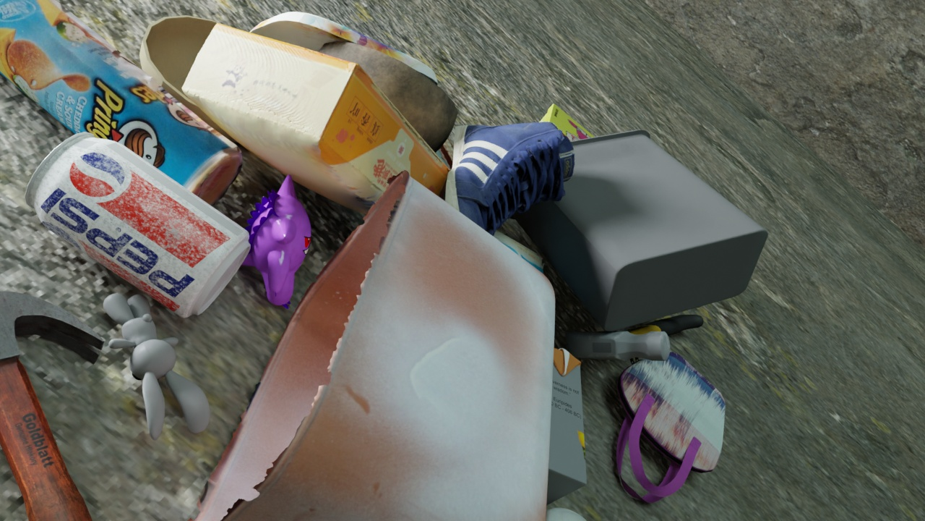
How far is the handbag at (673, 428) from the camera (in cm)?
70.8
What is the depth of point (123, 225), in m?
0.442
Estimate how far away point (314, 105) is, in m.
0.528
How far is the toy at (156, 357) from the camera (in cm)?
44.7
